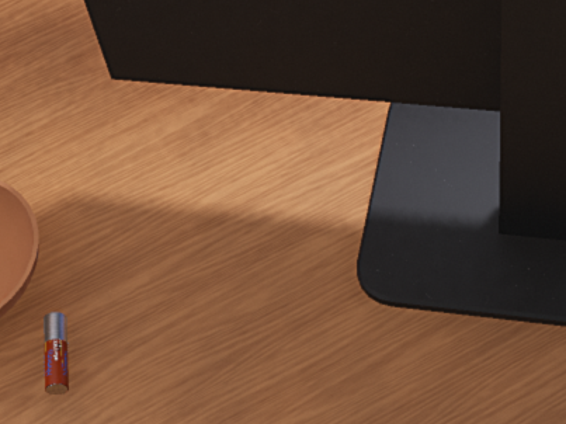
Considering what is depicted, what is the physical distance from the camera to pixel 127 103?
38.12 inches

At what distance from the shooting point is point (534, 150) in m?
0.786

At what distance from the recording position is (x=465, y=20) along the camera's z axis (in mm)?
749

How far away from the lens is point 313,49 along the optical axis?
2.606 ft

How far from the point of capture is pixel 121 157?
0.942 m

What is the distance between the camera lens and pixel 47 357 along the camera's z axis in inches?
33.37

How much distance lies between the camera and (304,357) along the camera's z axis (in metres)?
0.841

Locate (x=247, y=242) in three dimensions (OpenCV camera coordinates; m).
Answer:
(-0.022, 0.019, 0.892)

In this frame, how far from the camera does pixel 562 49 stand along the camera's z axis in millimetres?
713

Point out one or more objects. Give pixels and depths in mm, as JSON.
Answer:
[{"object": "battery", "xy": [55, 353], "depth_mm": 847}]
